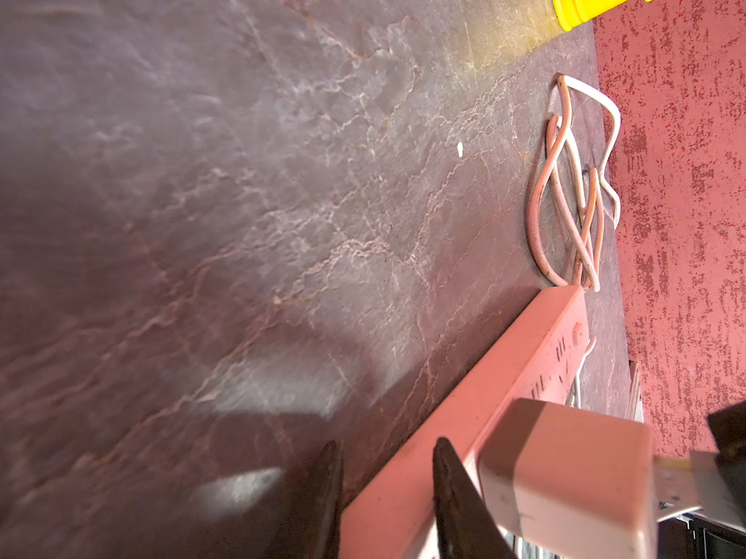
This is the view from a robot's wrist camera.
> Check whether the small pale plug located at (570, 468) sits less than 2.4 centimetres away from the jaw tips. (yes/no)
no
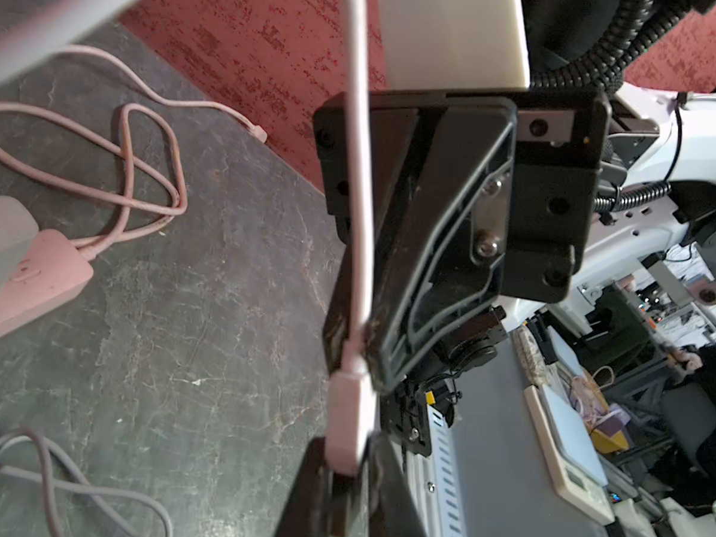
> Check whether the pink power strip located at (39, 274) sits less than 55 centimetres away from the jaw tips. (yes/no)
yes
